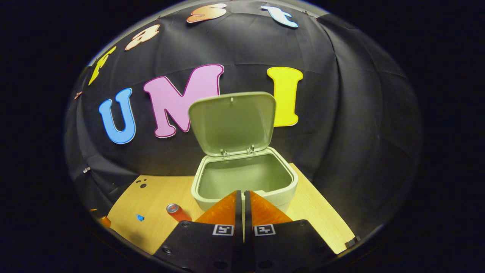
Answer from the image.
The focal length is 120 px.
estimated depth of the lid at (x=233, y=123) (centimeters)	28.3
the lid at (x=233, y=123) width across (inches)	7.9
